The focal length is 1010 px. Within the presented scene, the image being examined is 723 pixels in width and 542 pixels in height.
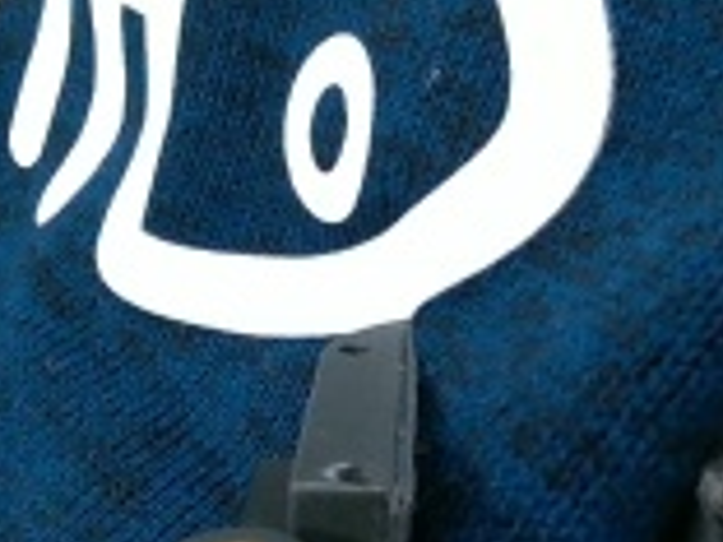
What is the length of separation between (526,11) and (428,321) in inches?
1.22

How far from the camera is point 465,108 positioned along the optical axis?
10.0 centimetres

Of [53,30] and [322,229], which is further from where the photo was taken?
[53,30]

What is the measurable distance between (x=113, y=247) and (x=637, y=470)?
9.1 centimetres

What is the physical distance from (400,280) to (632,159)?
0.027 meters

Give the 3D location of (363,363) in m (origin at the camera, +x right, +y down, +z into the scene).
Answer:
(0.000, 0.008, 0.089)

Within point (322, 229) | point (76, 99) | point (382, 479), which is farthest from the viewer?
point (76, 99)

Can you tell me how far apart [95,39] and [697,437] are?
0.118 meters

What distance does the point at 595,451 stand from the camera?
0.078m

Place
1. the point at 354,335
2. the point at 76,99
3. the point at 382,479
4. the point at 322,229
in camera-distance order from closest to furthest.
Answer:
1. the point at 382,479
2. the point at 354,335
3. the point at 322,229
4. the point at 76,99

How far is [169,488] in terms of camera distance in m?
0.118

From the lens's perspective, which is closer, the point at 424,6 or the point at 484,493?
the point at 484,493

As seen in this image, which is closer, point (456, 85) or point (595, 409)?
point (595, 409)

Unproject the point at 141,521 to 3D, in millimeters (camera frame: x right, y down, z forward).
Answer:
(-26, 30, 119)

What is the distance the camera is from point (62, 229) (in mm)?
161

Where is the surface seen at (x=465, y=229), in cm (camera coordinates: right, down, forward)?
(1.0, -0.4, 9.7)

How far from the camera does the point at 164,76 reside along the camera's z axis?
0.462 feet

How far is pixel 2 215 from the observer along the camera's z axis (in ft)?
0.566

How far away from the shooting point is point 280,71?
0.425ft

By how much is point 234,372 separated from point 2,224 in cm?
7.2

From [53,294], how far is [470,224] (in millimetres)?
81

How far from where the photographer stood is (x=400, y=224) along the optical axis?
0.105 meters

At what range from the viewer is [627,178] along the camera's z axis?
0.087 m
